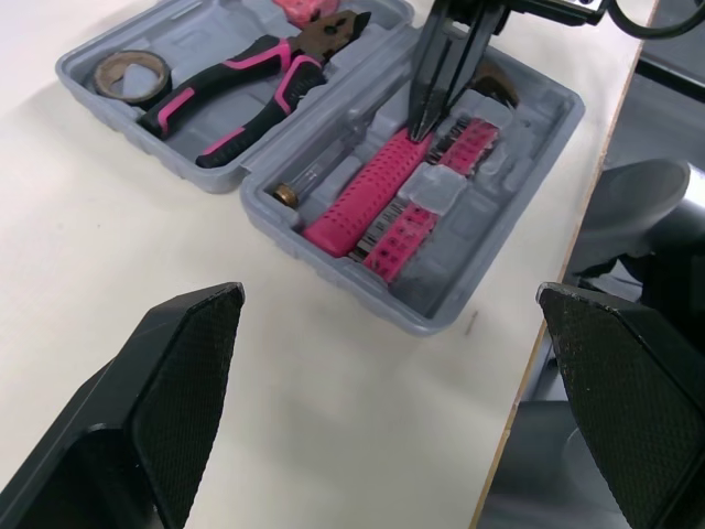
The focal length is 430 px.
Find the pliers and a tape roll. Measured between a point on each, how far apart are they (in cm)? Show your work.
Pliers: pixel (300, 55), depth ≈ 25.3 cm
Tape roll: pixel (111, 68), depth ≈ 24.0 cm
Difference in the image plane ≈ 10.6 cm
Depth difference = 25.3 - 24.0 = 1.3 cm
Total distance = √(difference in the image plane² + depth difference²) = √(10.6² + 1.3²) = 10.7 cm
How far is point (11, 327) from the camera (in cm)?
17.3
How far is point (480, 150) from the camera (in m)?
0.242
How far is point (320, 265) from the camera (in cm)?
19.3
